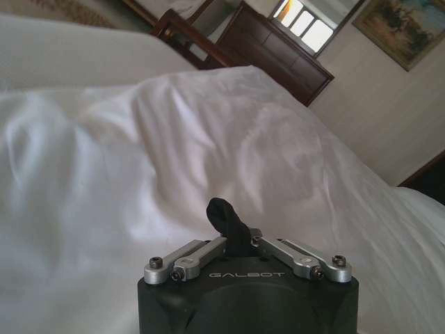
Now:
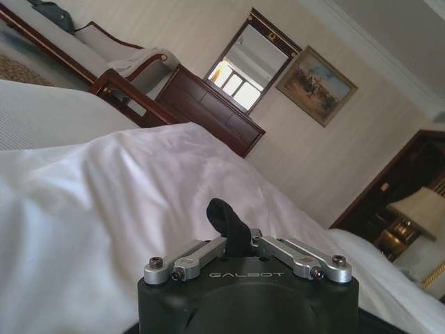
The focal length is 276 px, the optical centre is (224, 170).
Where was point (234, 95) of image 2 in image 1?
[303, 36]
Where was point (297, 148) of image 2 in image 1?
[370, 96]
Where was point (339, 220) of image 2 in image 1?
[410, 179]
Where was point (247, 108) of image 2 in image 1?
[316, 50]
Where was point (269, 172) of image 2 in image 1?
[334, 123]
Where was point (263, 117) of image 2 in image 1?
[333, 60]
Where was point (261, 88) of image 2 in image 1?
[334, 26]
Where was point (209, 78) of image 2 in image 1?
[275, 17]
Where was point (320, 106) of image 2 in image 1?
[407, 45]
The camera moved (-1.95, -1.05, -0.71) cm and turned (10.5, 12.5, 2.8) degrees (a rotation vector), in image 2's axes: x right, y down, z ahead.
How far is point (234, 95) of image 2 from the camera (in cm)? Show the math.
Match in image 1: (303, 36)
Lens distortion: small
Without the rotation = (303, 36) rotated by (-10.5, -12.5, -2.8) degrees = (233, 96)
Disparity in x = 233 − 234 = -1 px, too small to triangulate
Estimated depth ≈ 333.3 cm
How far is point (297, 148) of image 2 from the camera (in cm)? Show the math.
Match in image 1: (370, 96)
Lens distortion: small
Without the rotation = (370, 96) rotated by (-10.5, -12.5, -2.8) degrees = (295, 147)
Disparity in x = 295 − 297 = -2 px, too small to triangulate
Estimated depth ≈ 348.4 cm
